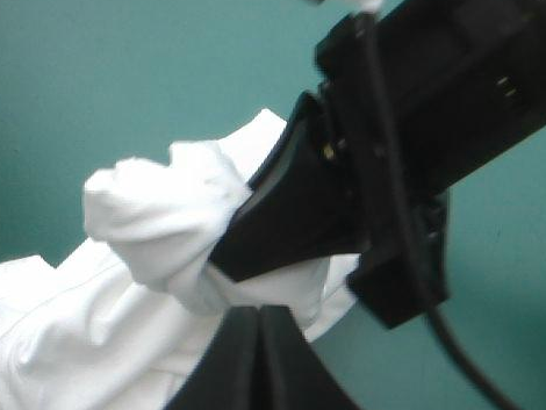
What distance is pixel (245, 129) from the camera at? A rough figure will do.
427 mm
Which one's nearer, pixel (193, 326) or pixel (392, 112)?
pixel (392, 112)
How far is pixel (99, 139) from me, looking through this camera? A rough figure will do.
423 mm
